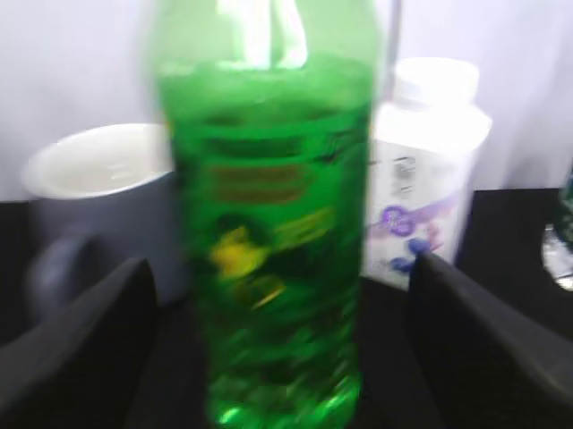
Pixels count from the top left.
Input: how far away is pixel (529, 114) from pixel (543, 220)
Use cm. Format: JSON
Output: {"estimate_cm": 11.9}
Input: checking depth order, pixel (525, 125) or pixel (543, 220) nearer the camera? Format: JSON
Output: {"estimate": "pixel (543, 220)"}
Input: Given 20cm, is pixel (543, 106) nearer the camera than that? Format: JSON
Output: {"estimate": false}
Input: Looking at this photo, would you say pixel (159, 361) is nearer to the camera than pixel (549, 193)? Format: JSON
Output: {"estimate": true}
